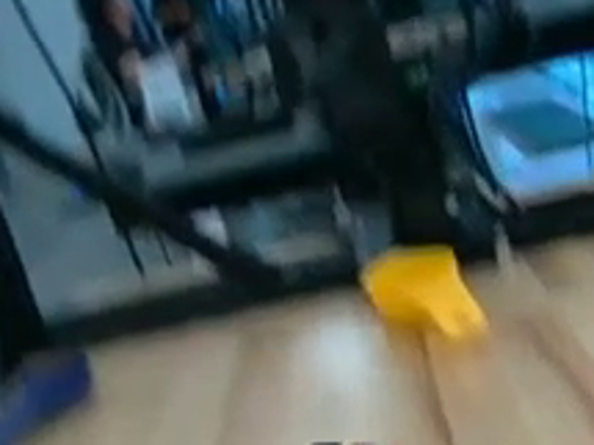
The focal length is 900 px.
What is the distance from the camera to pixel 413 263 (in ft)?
2.17

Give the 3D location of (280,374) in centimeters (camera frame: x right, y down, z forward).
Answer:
(-1.2, 10.4, 60.8)

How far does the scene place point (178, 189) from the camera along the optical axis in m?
1.11

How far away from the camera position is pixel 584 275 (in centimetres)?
64.5

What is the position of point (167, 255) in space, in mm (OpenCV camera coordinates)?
(-126, 33, 869)

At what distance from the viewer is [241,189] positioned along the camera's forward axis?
3.681 feet

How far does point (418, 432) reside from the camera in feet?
1.59

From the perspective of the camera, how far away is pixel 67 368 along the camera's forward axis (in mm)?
668

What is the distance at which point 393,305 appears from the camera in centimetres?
63.7

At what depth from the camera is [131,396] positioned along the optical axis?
2.079 feet

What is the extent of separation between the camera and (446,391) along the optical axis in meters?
0.53

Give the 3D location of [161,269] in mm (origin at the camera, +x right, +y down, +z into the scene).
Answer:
(-129, 46, 855)

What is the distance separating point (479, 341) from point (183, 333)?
257 mm
